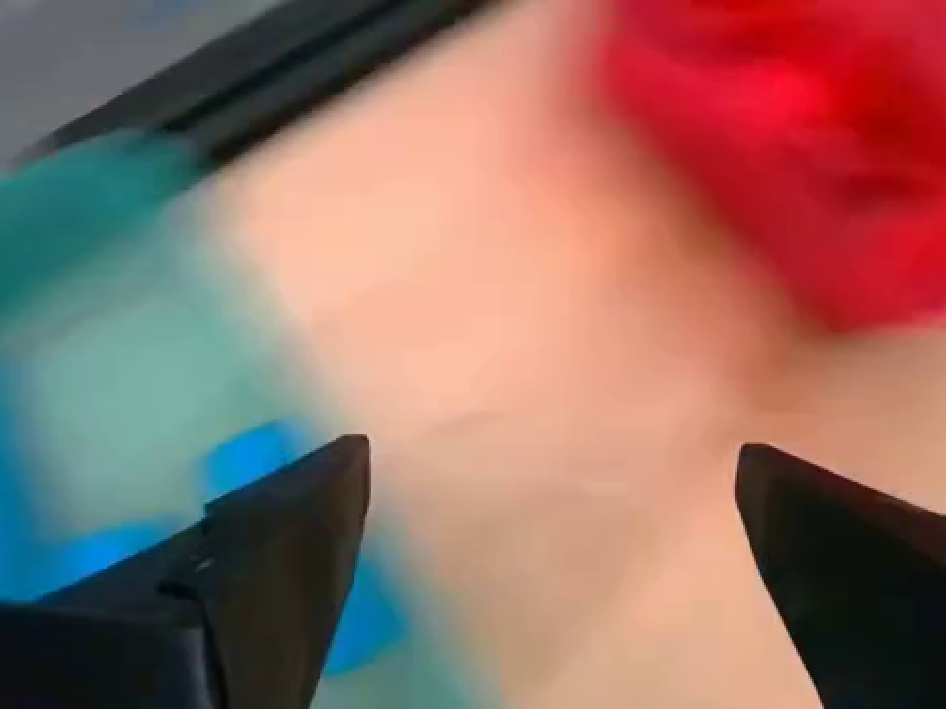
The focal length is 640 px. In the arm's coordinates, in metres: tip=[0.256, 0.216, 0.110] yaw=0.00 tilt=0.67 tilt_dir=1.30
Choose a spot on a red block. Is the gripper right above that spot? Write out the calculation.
Red block: pixel (854, 125)
Spot straight below the gripper: (467, 514)
Offset right in the picture ≈ 0.141 m
Offset up in the picture ≈ 0.144 m
Picture right, in the arm's axes = (cos(yaw), sin(yaw)) = (cos(0.00), sin(0.00)) = (1.000, 0.000)
Picture up, in the arm's axes = (-sin(yaw), cos(yaw)) = (0.000, 1.000)
Move = offset right × picture right + offset up × picture up = 0.141 × (1.000, 0.000) + 0.144 × (0.000, 1.000) = (0.141, 0.144) m
New position = tip + move = (0.256, 0.216) + (0.141, 0.144) = (0.397, 0.360) m
Distance to move = √(0.141² + 0.144²) = 0.202 m
Lined up (within 0.02 m)? 0.202 ≥ 0.02, so no
